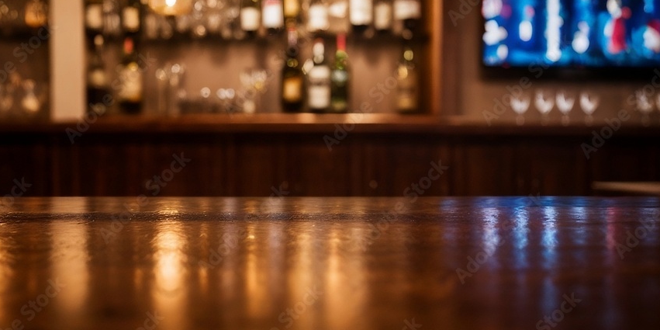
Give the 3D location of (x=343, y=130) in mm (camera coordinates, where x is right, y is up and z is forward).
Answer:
(61, 163, 2754)

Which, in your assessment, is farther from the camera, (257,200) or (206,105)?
(206,105)

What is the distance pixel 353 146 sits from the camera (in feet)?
9.23

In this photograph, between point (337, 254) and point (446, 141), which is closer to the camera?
point (337, 254)

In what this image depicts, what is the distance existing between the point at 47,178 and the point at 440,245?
9.08 ft

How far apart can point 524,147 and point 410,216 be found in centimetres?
241

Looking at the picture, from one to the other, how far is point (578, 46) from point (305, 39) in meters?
1.52

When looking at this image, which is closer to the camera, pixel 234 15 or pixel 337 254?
pixel 337 254

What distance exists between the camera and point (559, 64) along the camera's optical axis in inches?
131

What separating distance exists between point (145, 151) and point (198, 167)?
27 cm

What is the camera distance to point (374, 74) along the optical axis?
3.26m

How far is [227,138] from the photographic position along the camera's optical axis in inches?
110

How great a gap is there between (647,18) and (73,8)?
10.3 feet

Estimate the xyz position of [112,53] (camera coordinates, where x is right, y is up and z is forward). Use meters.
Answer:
(-1.19, 0.61, 3.17)

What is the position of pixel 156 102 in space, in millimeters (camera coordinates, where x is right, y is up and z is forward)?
(-961, 343, 3226)

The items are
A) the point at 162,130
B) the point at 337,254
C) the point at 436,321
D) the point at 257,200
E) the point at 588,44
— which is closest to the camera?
the point at 436,321

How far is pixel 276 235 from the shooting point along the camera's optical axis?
1.60 ft

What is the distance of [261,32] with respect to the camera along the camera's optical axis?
3063mm

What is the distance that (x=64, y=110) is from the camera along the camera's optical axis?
3.11 metres

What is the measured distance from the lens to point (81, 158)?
2.79 metres

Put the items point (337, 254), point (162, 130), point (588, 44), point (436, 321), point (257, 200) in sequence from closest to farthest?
point (436, 321) < point (337, 254) < point (257, 200) < point (162, 130) < point (588, 44)

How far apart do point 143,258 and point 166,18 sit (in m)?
2.88

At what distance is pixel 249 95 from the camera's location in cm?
308
